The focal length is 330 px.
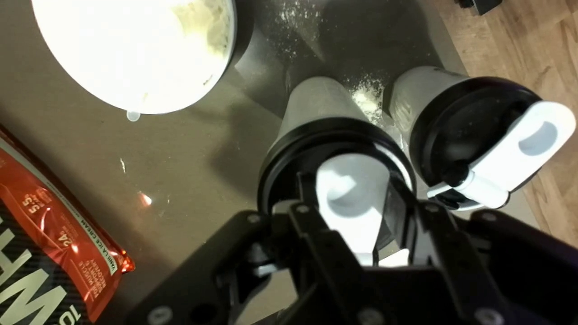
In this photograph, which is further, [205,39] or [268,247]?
[205,39]

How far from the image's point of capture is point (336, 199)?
0.173 m

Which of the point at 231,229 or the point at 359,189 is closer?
the point at 231,229

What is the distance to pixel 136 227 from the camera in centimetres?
44.9

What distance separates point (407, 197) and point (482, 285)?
6.6 cm

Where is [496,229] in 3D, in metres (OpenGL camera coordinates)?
(0.071, -0.023, -0.115)

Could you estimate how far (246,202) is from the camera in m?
0.428

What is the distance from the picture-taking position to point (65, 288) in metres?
0.357

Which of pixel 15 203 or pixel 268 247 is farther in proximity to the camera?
pixel 15 203

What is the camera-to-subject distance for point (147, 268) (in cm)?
48.2

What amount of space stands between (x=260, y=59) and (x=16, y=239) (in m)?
0.305

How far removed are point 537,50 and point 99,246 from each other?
1490mm

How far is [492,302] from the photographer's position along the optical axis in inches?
2.89

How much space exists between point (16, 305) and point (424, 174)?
15.62 inches

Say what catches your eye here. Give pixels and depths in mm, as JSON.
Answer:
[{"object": "white flip cap", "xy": [353, 201], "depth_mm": 173}]

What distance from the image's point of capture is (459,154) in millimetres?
229

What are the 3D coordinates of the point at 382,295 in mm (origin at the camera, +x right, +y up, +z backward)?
(21, -31, -78)

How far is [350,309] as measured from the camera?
71 millimetres
